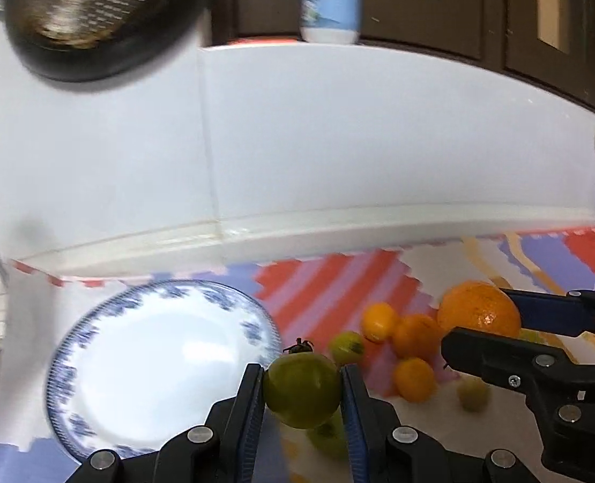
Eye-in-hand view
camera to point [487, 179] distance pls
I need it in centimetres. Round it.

40 cm

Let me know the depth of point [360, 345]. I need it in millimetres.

250 mm

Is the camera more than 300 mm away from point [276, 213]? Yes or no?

yes

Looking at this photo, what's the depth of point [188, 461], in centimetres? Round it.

6 cm

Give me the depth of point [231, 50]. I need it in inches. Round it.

11 in

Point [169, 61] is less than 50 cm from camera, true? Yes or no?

yes

